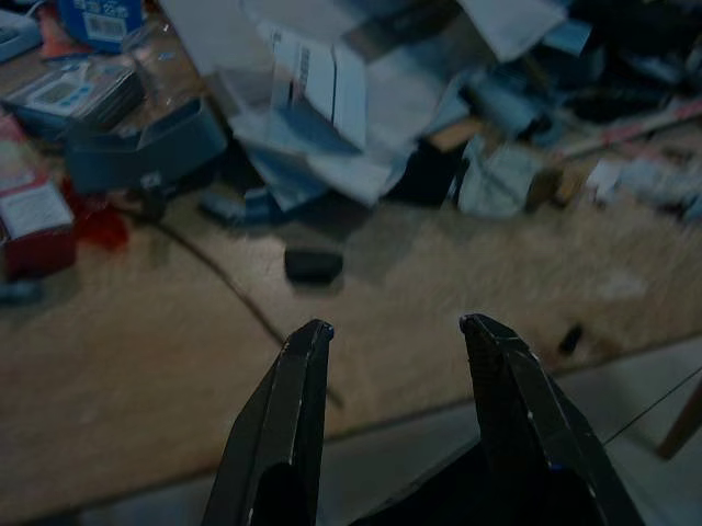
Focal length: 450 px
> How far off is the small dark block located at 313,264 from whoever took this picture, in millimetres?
257 mm
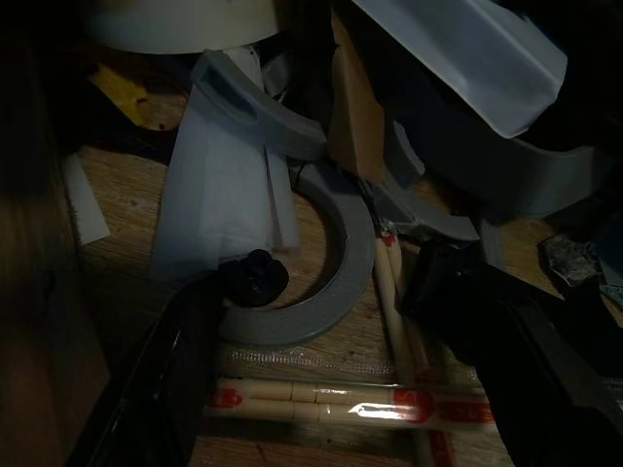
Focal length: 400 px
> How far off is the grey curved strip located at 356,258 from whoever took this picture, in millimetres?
114 mm
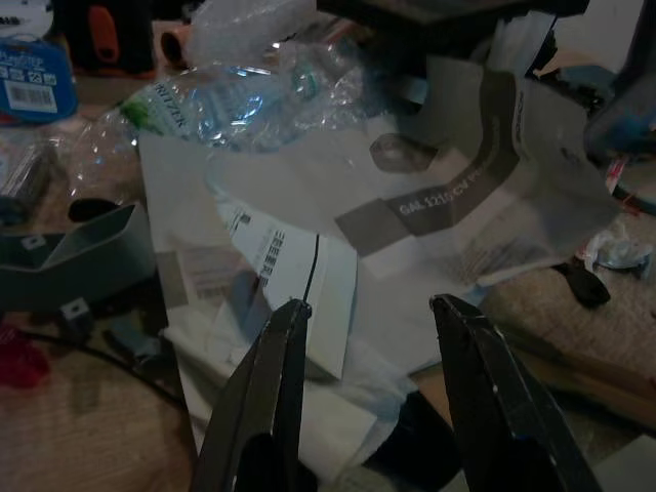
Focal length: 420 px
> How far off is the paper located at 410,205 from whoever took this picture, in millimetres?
275 mm
